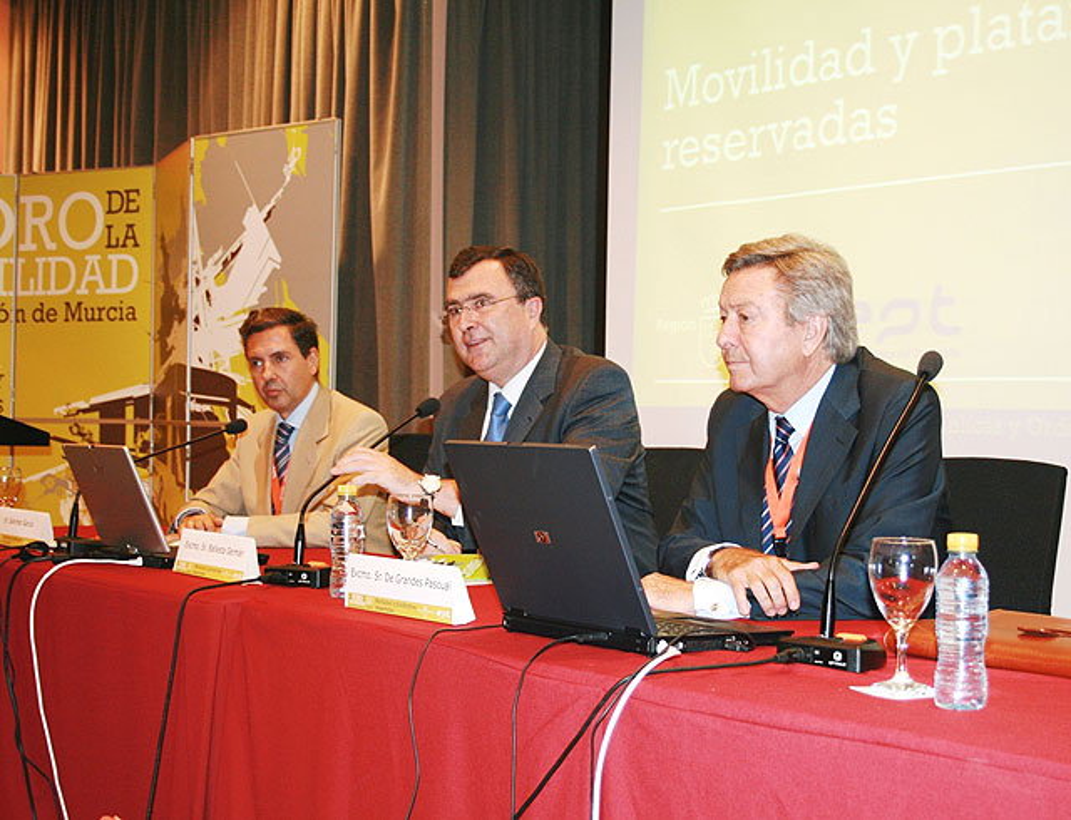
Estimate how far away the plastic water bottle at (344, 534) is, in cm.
204.5
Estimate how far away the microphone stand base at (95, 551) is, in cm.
249.4
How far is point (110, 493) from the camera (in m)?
2.479
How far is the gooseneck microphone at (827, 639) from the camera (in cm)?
136.1
